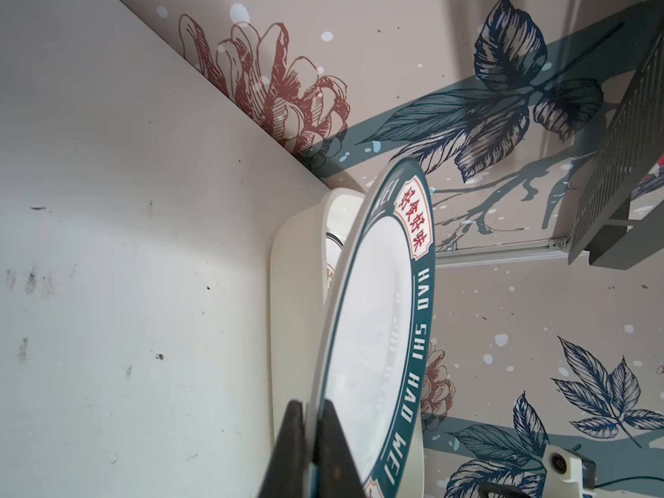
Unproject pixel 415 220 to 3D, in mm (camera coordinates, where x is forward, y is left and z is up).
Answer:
(193, -53, 17)

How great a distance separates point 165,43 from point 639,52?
18.74 inches

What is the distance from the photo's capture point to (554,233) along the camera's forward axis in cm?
79.3

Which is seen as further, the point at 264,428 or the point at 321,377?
the point at 264,428

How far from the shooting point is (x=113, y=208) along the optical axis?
0.20m

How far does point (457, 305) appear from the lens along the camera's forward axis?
0.91m

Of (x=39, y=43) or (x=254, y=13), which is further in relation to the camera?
(x=254, y=13)

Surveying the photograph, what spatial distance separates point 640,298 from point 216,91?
0.97m

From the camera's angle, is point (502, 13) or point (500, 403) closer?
point (502, 13)

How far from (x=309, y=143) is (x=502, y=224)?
557 millimetres

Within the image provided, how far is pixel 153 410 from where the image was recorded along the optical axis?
0.688 ft

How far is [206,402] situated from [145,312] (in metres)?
0.10

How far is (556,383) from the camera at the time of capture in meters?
0.76

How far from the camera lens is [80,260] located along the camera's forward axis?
0.18 m

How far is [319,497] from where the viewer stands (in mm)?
67

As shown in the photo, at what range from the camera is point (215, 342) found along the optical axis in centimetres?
26.6

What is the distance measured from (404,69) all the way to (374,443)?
1.100 feet

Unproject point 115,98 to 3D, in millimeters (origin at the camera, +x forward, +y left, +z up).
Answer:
(210, 166, 108)

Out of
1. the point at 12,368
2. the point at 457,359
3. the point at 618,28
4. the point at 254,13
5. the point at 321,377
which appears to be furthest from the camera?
the point at 457,359

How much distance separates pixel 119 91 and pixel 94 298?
0.486 feet

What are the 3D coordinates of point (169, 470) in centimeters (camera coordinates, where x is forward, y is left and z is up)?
(21.6, 12.5, -15.9)

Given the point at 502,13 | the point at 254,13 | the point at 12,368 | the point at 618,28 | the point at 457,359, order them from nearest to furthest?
the point at 12,368
the point at 254,13
the point at 502,13
the point at 618,28
the point at 457,359

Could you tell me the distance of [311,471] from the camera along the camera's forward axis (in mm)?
71
